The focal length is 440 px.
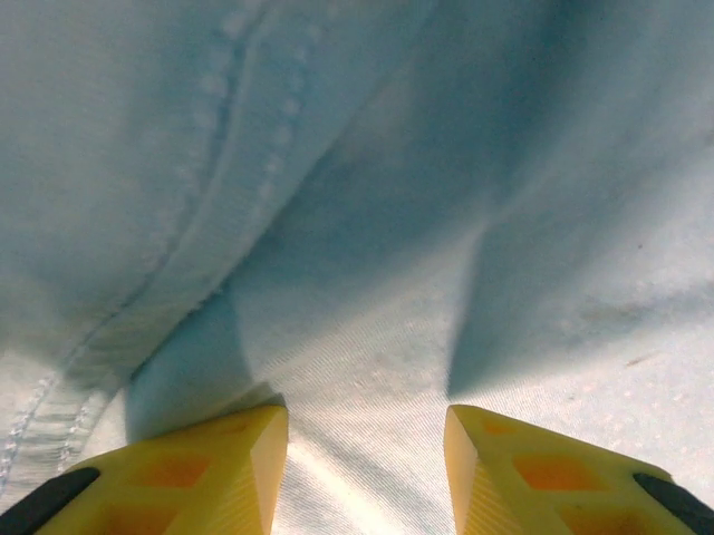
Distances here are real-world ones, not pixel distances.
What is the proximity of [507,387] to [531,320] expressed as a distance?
0.021 metres

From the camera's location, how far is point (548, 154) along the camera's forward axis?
75 mm

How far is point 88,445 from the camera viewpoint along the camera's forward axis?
0.081 m

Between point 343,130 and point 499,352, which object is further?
point 499,352

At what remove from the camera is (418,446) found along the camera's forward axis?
0.364 feet

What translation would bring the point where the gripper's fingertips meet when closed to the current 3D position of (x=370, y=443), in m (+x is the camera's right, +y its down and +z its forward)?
(0.002, 0.008, 0.011)

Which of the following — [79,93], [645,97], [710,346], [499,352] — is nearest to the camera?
[79,93]

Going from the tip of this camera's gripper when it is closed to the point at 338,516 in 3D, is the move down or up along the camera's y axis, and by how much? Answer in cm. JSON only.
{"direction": "down", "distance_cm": 3.5}

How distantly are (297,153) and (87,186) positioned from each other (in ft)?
0.093

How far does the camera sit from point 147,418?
7.8cm

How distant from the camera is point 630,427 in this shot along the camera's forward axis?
0.138m

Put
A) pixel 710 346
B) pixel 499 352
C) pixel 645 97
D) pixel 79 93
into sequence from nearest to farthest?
pixel 79 93 → pixel 645 97 → pixel 499 352 → pixel 710 346

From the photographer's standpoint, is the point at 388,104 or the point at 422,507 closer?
the point at 388,104

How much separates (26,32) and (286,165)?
0.033 metres

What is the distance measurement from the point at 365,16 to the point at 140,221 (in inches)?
1.64

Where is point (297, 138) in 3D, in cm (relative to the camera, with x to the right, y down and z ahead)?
(-0.9, -1.8, 6.2)

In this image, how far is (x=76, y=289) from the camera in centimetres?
6.4

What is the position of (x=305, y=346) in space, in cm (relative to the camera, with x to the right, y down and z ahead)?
(-1.0, 1.5, 8.1)

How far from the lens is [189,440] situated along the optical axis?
2.86 inches

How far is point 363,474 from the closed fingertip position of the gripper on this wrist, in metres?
0.025

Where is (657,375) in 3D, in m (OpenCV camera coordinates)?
(0.088, 0.032, 0.125)

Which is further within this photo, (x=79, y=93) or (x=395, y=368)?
(x=395, y=368)

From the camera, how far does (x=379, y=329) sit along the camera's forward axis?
0.086 metres

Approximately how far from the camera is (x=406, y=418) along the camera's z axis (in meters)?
0.103

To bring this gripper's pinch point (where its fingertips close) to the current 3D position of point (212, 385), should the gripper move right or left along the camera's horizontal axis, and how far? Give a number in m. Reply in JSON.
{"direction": "left", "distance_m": 0.027}

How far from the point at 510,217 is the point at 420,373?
3.9 centimetres

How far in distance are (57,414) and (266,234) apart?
0.159 feet
